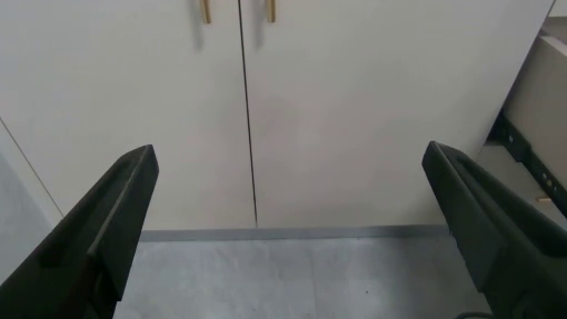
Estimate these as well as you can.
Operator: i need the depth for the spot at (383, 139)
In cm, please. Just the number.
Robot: 60.8
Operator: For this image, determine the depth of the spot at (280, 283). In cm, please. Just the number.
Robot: 77.4
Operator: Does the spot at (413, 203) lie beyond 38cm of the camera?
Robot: yes
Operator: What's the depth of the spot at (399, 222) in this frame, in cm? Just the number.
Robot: 76.2
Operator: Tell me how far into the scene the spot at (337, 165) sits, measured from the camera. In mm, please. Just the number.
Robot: 641
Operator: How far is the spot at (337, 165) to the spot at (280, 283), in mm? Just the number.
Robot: 307
